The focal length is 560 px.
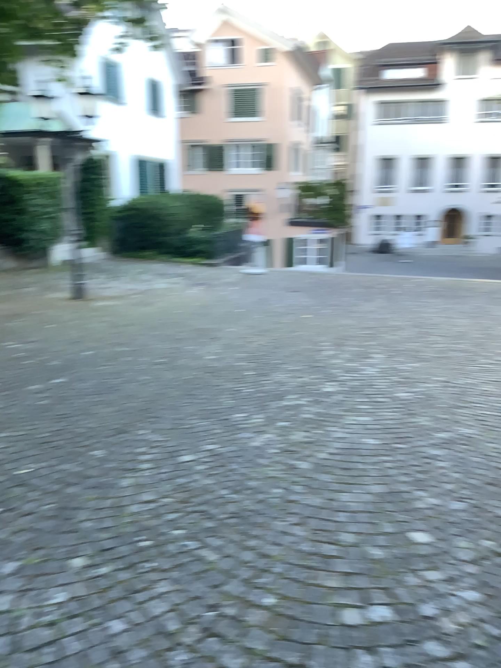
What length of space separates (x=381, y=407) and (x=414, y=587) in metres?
2.37

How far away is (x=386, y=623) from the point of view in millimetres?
1938

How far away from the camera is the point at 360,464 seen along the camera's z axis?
331cm

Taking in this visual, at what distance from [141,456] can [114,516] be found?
29.2 inches

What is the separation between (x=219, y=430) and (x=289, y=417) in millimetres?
592

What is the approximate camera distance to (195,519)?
261 cm

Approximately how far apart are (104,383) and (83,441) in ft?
4.36

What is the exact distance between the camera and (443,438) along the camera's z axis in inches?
149

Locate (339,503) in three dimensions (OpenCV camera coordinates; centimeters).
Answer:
(45, 89, 281)

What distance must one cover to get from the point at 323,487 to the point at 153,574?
1111 mm

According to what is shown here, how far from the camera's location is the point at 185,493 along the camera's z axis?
9.47ft

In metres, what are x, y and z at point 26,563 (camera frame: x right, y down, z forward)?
(-0.90, 0.96, 2.26)

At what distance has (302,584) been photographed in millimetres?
2137

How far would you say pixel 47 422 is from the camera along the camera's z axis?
3.90m

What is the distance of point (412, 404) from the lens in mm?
4535

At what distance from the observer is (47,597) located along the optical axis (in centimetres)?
205

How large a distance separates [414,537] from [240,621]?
3.17 feet

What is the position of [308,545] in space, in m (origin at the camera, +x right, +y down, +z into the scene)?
(0.25, 0.94, 2.41)
